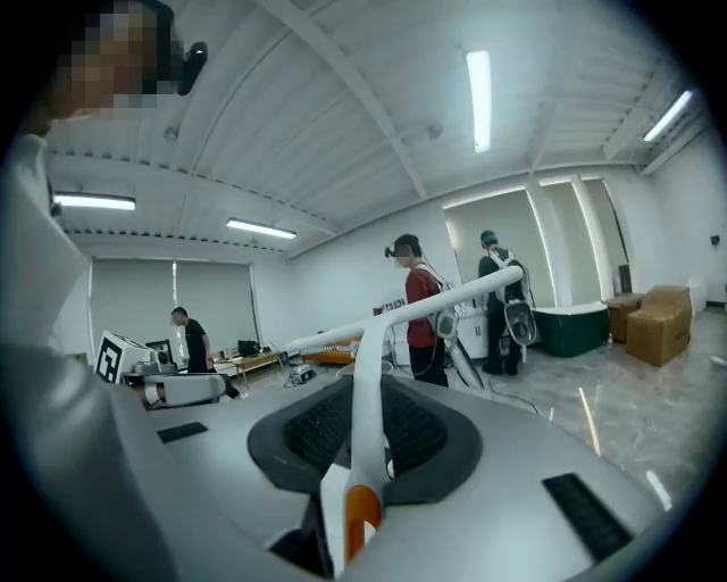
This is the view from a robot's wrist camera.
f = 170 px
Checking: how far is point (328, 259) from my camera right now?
~12.6 feet
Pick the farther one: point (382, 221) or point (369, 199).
Point (382, 221)
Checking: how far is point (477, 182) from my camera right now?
~7.1 feet
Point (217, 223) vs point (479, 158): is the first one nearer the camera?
Nope
